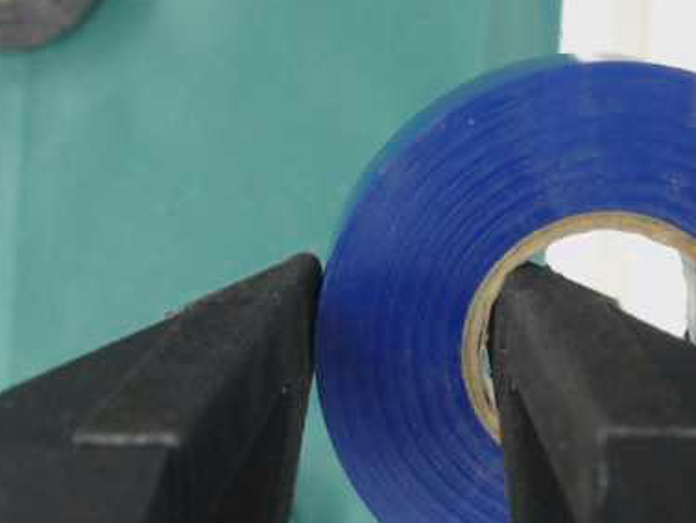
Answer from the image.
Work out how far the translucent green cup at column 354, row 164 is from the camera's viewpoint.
There isn't a translucent green cup in this view.
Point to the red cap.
No red cap in view, so I can't say.
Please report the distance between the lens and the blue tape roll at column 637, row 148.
about 5.3 inches
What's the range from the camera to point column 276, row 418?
about 5.4 inches
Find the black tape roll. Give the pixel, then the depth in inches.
No black tape roll in view, so I can't say.
